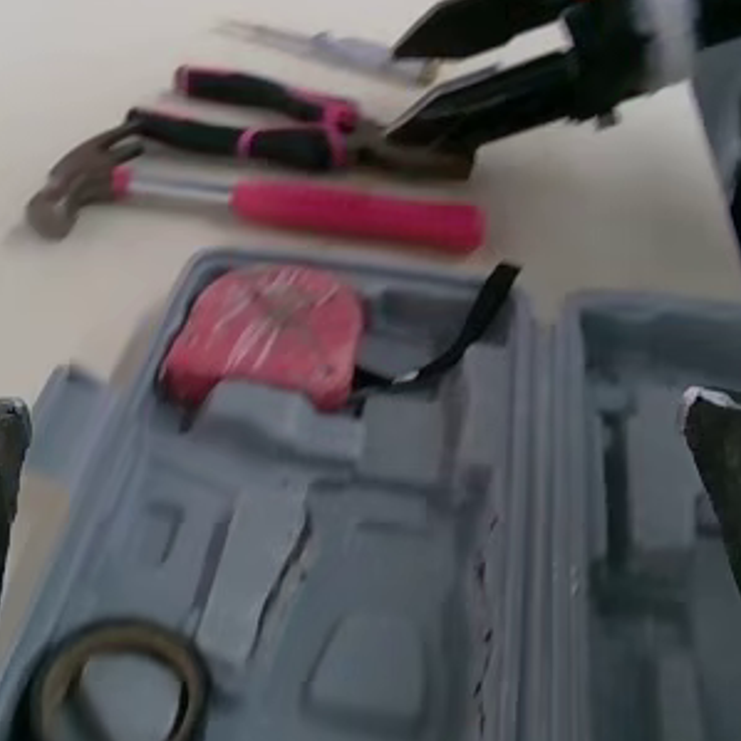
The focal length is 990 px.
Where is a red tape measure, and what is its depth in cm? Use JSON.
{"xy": [263, 338], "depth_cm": 31.1}
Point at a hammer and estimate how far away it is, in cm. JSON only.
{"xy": [293, 209], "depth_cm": 38.3}
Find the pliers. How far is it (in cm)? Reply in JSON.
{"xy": [263, 102], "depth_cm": 45.0}
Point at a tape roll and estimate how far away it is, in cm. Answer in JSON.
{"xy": [115, 700], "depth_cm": 22.0}
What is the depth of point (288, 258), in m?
0.344
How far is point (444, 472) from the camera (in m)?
0.273
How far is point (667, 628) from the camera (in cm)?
23.6
